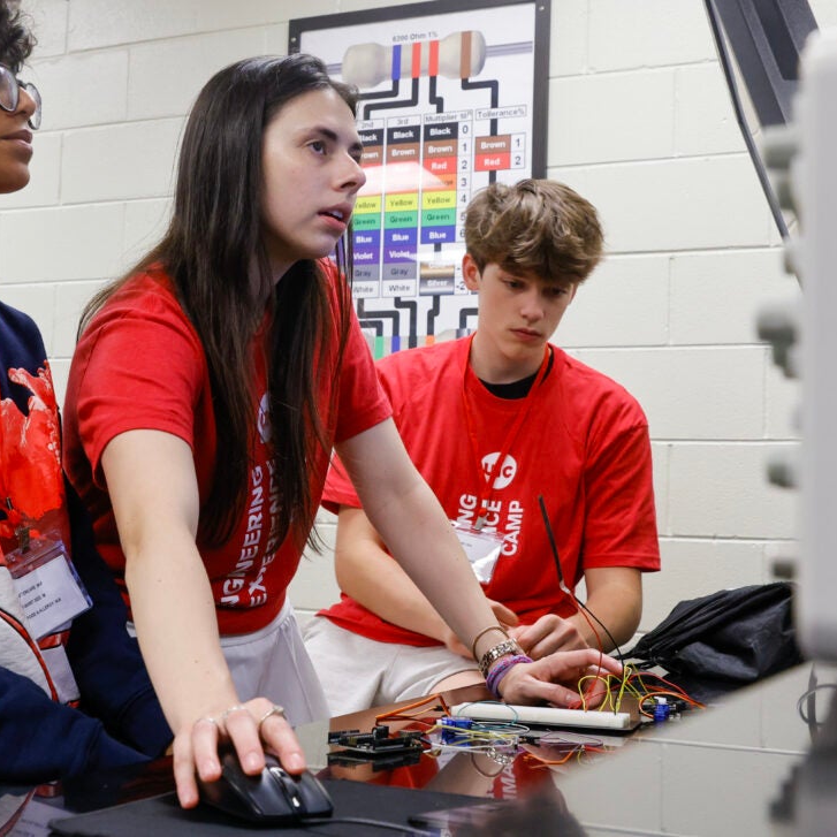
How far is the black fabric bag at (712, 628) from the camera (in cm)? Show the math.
Endpoints: (621, 655), (794, 626)
Real size ≈ 26.1 cm
Size in the image = √((794 − 621)² + (655 − 626)²) = 175 px
Focal length ≈ 1170 px
Depth = focal length × real size ÷ size in the image = 1170 × 26.1 ÷ 175 = 174.5 cm
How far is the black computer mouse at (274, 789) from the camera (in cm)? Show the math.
Endpoints: (201, 783), (330, 817)
Real size ≈ 8.3 cm
Size in the image = √((330 − 201)² + (817 − 783)²) = 133 px
Depth = focal length × real size ÷ size in the image = 1170 × 8.3 ÷ 133 = 73.0 cm
